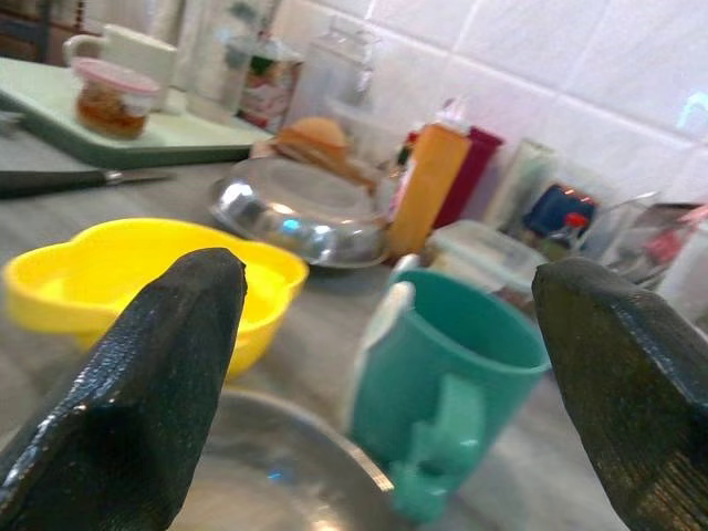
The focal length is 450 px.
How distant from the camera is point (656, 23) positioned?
0.59m

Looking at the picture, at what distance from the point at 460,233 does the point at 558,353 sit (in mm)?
397

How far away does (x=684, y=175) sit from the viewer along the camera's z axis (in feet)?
1.94

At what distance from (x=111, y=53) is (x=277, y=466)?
57.3 cm

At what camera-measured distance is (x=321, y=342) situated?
31.7 centimetres

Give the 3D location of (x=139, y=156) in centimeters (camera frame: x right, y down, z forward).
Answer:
(-22.6, -10.6, 47.1)

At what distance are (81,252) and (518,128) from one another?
639 mm

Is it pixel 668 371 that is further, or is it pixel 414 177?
pixel 414 177

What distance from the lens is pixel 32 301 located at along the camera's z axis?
172 mm

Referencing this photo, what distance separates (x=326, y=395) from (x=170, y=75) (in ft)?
1.74

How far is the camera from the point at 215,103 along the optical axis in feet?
2.24

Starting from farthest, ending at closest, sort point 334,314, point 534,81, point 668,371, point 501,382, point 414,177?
point 534,81
point 414,177
point 334,314
point 501,382
point 668,371

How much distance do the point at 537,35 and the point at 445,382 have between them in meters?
0.65

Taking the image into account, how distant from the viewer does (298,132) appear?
553 millimetres

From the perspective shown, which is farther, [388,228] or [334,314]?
[388,228]

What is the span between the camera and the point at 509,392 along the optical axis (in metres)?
0.18

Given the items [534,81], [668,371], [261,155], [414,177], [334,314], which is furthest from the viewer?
[534,81]

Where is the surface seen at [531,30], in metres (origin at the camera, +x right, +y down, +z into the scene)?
(0.256, -0.334, 0.663)

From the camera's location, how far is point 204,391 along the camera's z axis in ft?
0.24

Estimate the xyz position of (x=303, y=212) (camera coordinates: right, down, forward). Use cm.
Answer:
(-4.5, -3.9, 38.8)

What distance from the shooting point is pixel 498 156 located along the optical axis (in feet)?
2.26

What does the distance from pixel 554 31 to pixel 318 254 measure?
1.713 ft

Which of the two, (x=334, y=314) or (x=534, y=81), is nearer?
(x=334, y=314)
